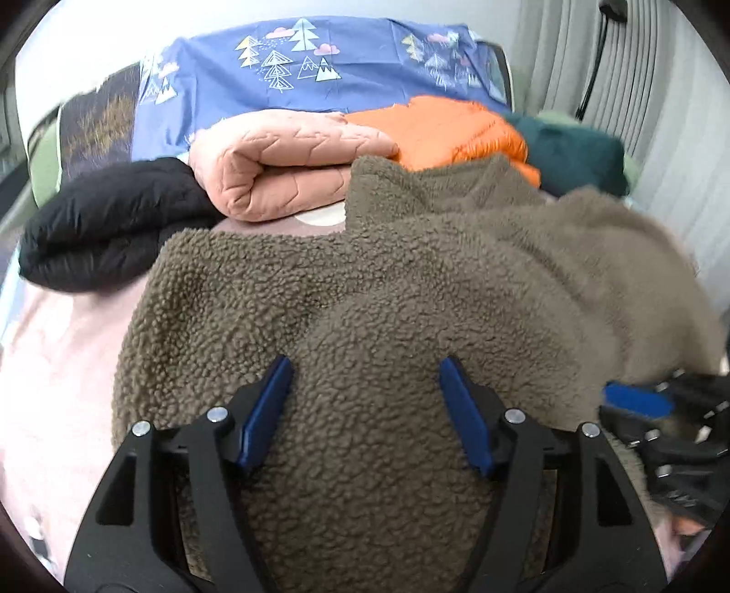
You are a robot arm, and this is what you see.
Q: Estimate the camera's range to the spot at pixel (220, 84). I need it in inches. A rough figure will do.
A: 25 inches
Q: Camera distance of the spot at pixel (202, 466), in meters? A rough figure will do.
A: 0.05 meters
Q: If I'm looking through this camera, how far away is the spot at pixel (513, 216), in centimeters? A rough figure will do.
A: 20 centimeters
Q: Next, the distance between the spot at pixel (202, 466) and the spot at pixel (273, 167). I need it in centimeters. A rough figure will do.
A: 27 centimeters
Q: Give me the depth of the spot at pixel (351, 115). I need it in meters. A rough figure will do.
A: 0.47 meters
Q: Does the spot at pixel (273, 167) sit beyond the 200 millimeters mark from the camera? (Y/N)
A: Y
